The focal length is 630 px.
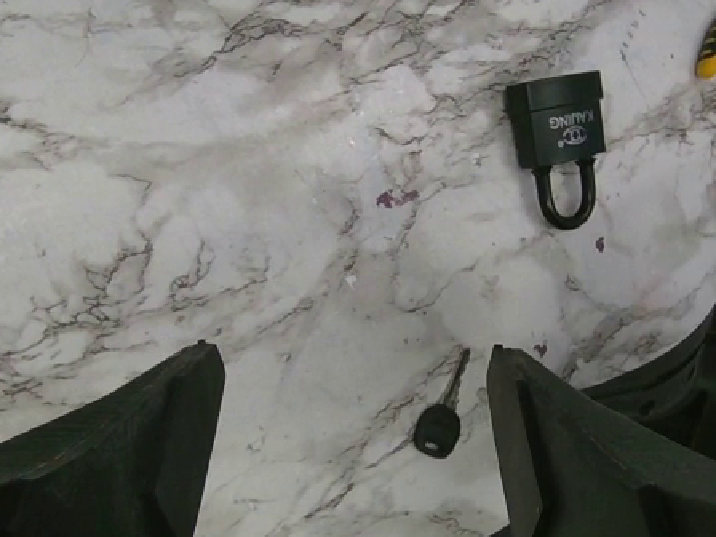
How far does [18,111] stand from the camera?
0.882ft

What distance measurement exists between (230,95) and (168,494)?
0.748 ft

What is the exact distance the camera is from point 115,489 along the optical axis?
0.092 meters

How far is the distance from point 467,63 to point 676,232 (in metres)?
0.193

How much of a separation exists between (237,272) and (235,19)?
12.0 cm

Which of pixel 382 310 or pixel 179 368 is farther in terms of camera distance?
pixel 382 310

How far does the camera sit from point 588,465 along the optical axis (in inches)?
3.14

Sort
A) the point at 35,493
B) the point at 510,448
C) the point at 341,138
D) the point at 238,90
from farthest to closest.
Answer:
the point at 341,138, the point at 238,90, the point at 510,448, the point at 35,493

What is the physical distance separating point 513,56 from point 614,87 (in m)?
0.079

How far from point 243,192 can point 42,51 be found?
0.337ft

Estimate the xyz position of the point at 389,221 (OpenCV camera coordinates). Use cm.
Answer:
(1.7, -2.5, 33.6)

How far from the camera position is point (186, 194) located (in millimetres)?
296

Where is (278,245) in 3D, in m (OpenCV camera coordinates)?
(-0.039, -0.011, 0.314)

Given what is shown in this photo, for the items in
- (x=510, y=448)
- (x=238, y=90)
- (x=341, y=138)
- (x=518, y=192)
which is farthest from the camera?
(x=518, y=192)

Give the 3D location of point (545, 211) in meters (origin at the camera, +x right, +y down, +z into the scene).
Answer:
(0.109, -0.033, 0.361)

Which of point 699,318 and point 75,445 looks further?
point 699,318

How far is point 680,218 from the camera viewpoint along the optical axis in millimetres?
420

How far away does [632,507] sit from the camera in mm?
65

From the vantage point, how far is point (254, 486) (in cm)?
31.2

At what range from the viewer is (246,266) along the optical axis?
1.010ft

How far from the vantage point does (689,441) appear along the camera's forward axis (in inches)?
9.88

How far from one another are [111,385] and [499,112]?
0.252 m

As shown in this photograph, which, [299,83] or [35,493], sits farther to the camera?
[299,83]
